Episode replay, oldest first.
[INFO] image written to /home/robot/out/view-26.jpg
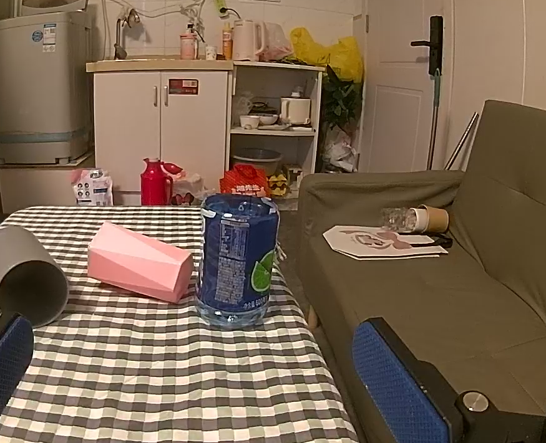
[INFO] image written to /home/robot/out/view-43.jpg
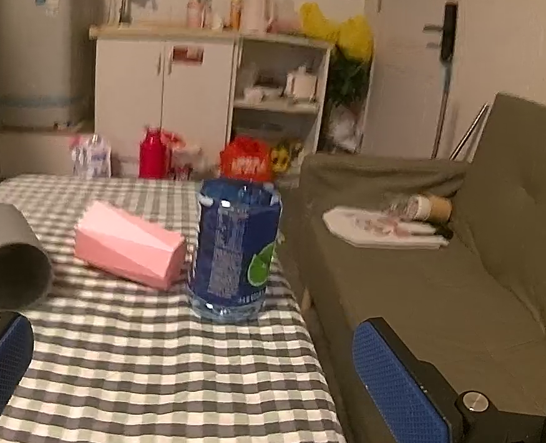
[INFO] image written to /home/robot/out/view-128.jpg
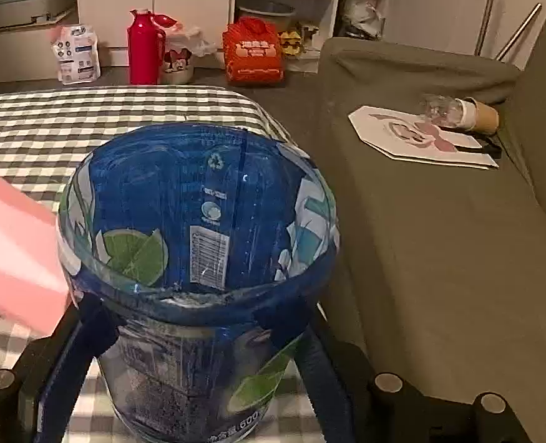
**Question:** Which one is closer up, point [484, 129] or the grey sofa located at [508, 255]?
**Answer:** The grey sofa located at [508, 255]

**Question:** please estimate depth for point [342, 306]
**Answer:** Around 71.5 centimeters

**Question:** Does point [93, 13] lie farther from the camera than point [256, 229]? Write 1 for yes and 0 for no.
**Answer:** 1

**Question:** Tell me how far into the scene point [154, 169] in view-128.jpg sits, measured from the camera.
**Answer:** Around 11.1 centimeters

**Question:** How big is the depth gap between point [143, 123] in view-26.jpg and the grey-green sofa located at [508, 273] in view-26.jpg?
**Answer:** Around 96.6 centimeters

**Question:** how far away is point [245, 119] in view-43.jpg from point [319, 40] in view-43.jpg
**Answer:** Around 60.6 centimeters

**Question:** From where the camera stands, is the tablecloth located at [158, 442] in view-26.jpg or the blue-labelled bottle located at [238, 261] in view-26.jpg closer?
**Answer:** The tablecloth

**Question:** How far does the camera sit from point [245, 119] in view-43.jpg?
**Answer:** Around 208.1 centimeters

